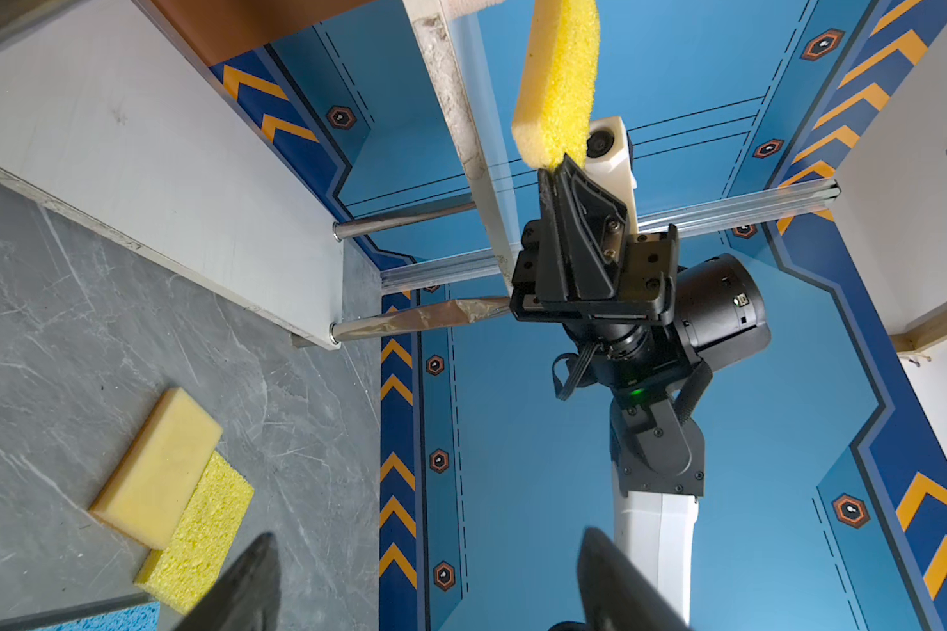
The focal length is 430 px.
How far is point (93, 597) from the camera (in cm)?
33.8
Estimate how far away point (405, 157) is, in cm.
74.9
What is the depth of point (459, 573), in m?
0.823
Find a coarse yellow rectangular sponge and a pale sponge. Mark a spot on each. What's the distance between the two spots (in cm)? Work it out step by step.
Coarse yellow rectangular sponge: pixel (180, 571), depth ≈ 39.7 cm
Pale sponge: pixel (145, 494), depth ≈ 37.0 cm
Offset across the image ≈ 7.8 cm
Depth offset = 39.7 - 37.0 = 2.7 cm
Straight-line distance = √(offset across the image² + depth offset²) = √(7.8² + 2.7²) = 8.3 cm
